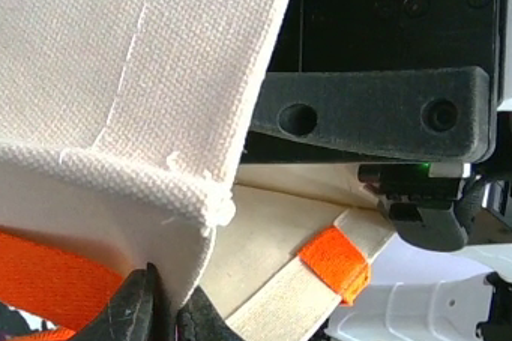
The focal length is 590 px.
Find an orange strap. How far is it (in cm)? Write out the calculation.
Pixel: (329, 256)
Edge pixels: (314, 238), (362, 288)
Span in pixels = sqrt((362 - 314)^2 + (288 - 238)^2) = 69 px
True span ≈ 3.5 cm
Distance = focal length * true span / span in pixels = 590 * 3.5 / 69 = 29.9 cm
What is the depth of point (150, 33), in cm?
12.2
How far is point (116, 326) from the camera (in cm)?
10.2
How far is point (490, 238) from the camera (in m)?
0.298
